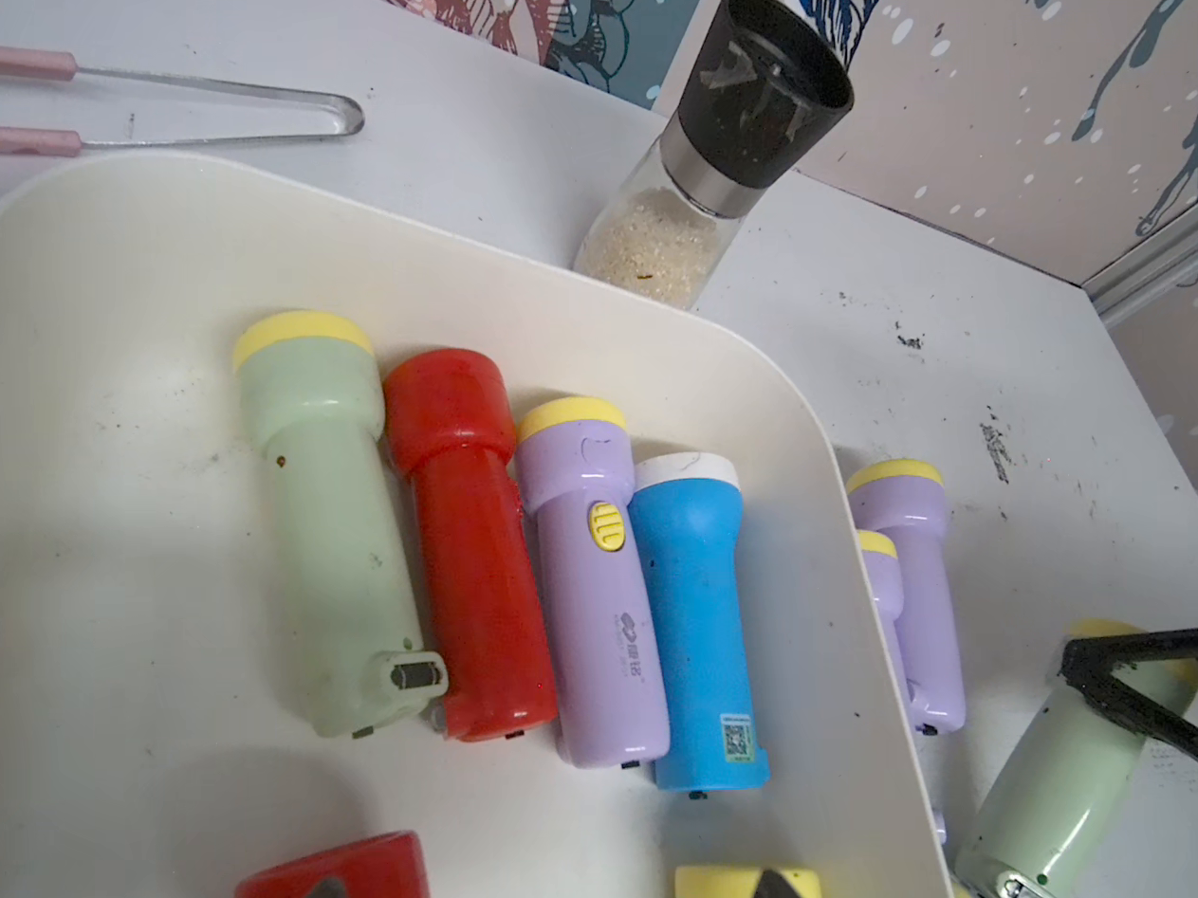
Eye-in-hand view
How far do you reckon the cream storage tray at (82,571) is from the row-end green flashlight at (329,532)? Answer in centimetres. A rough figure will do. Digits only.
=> 7
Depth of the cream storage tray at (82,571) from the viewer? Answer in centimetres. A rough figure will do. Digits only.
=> 19
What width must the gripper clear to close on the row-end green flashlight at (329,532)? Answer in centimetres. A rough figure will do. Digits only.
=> 4
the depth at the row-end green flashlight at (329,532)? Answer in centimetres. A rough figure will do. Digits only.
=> 19
